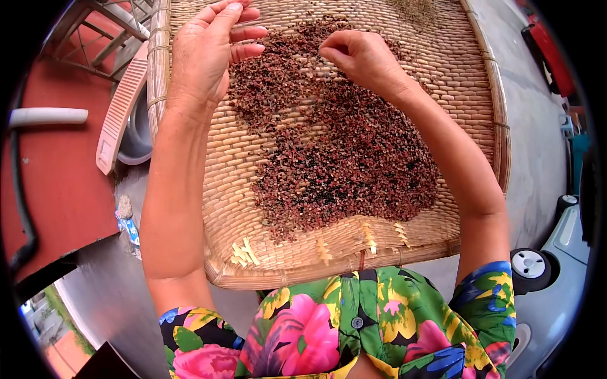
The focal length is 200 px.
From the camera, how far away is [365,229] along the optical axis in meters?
0.314

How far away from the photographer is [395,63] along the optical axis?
0.162 metres

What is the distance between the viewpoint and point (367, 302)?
0.205m

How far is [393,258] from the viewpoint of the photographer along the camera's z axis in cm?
26.6

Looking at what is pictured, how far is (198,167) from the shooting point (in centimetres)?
16.8

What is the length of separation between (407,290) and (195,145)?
0.288m

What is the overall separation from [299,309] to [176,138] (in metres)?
0.225

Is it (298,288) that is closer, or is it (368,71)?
(368,71)

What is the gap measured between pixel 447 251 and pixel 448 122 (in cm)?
20.6

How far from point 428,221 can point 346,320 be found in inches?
10.41

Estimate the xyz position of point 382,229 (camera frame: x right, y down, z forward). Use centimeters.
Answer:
(14.7, 5.6, 31.7)

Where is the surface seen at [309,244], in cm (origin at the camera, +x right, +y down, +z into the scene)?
(1.9, 8.5, 34.2)

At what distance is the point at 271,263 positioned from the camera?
1.066 feet

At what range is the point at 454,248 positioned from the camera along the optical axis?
23.8 centimetres

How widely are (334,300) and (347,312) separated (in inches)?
0.93

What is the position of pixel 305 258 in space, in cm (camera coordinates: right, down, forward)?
(1.1, 10.4, 32.3)

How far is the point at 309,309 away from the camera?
0.697 feet

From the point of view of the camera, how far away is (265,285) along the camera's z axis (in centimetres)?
26.2

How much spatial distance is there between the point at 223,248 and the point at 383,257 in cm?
25.2

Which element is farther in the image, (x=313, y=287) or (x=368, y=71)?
(x=313, y=287)
